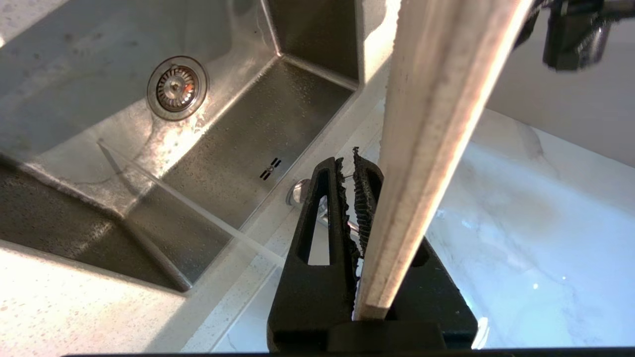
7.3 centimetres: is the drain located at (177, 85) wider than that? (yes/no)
yes
